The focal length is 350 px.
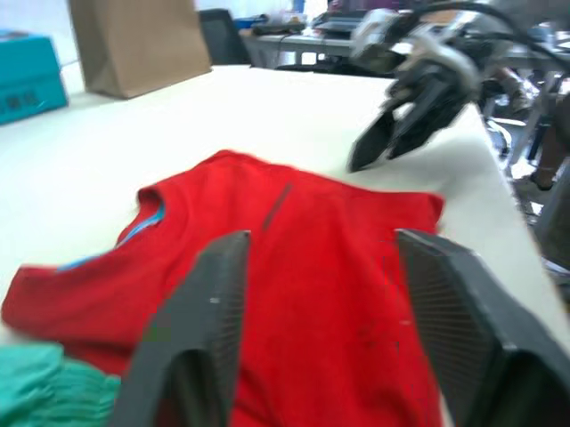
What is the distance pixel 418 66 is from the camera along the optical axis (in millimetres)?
291

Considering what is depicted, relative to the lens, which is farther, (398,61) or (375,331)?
(398,61)

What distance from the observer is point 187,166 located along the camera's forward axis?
364 mm

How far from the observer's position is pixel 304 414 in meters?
0.141

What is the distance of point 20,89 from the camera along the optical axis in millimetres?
450

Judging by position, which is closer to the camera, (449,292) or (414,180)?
(449,292)

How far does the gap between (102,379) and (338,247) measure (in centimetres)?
14.2

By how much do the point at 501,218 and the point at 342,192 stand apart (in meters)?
0.129

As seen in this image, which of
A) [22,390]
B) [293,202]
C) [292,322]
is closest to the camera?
[22,390]

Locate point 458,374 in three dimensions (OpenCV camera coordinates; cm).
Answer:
(3.4, 3.1, 6.8)

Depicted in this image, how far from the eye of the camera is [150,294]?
7.30 inches

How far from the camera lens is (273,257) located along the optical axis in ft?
0.714

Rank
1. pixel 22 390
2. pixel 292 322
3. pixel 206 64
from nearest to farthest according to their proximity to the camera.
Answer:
pixel 22 390
pixel 292 322
pixel 206 64

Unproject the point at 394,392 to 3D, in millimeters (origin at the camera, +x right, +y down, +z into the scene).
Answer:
(45, 74, 143)

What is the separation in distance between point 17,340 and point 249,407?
12.7cm

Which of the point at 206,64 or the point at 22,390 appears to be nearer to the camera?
the point at 22,390

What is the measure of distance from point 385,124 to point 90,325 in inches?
11.08

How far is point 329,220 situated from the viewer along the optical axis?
248 millimetres

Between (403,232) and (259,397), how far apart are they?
0.331 feet

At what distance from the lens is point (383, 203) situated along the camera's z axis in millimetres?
268

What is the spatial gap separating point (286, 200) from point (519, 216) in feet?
0.620

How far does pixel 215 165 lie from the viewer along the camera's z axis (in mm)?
313

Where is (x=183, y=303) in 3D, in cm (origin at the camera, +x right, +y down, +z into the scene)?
(-1.8, 1.6, 6.3)
